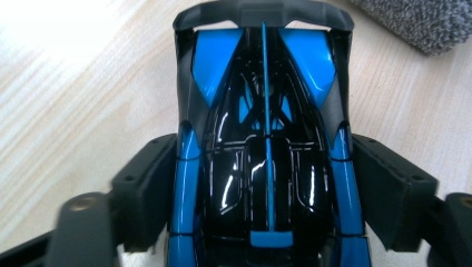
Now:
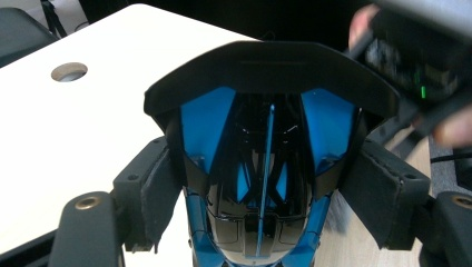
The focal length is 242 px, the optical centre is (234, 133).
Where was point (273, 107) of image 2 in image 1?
moved
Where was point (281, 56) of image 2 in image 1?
moved
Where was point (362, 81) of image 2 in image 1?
moved
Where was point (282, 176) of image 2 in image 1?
moved
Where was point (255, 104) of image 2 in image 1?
moved
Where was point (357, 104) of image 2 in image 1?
moved
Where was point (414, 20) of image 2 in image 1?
out of view
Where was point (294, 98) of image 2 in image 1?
moved
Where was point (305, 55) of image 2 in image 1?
moved
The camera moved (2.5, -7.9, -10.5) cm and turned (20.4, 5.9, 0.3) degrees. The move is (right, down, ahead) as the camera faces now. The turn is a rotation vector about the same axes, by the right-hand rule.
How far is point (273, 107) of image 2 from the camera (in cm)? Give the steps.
Same point in image 1: it moved, so can't triangulate
Estimated depth ≈ 7.0 cm
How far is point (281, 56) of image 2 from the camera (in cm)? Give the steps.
Same point in image 1: it moved, so can't triangulate
Estimated depth ≈ 6.0 cm
